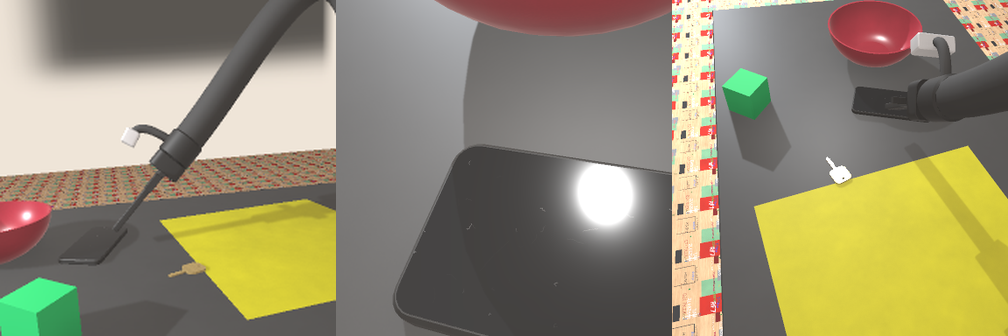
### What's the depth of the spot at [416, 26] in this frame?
25.5 centimetres.

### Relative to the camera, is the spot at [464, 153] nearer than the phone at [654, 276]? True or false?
False.

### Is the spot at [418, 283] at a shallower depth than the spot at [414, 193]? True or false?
True.

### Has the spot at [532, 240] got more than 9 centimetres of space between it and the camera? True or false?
True.

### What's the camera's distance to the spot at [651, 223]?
15.9 centimetres.

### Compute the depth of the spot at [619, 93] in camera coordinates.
20.0 centimetres.

